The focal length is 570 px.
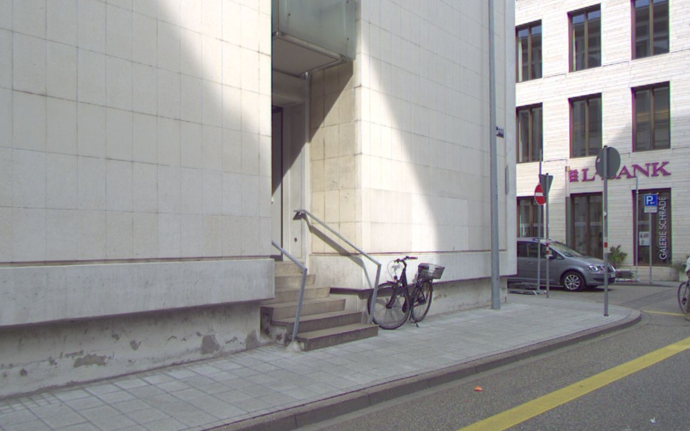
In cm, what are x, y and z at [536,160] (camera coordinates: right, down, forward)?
(857, -236, 2742)

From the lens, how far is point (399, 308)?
9777 mm

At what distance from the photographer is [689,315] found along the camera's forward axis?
12.2 meters

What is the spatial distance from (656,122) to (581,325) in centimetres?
1784

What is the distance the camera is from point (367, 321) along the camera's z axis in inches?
332

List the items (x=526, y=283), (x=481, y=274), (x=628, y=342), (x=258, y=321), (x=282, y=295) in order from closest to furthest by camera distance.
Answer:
1. (x=258, y=321)
2. (x=282, y=295)
3. (x=628, y=342)
4. (x=481, y=274)
5. (x=526, y=283)

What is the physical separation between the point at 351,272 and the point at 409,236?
4.73 feet

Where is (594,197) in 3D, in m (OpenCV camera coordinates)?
(11.94, -0.80, 29.54)

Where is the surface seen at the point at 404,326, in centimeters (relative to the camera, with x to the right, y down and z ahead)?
(92, 168, 911)

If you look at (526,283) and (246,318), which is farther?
(526,283)

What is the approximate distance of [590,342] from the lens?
9.00 metres

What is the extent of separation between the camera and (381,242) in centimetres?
926

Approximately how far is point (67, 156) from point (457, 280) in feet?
26.6

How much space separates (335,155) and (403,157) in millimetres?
1285

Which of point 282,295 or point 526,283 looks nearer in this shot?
point 282,295

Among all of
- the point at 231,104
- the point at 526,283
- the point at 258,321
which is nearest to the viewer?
the point at 231,104

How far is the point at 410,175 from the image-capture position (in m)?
9.99

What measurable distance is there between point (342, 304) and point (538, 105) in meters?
23.0

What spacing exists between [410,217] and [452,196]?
155 cm

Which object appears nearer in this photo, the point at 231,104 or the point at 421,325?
the point at 231,104

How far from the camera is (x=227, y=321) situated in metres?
6.82

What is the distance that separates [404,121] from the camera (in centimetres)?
986

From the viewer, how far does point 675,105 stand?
79.7 feet
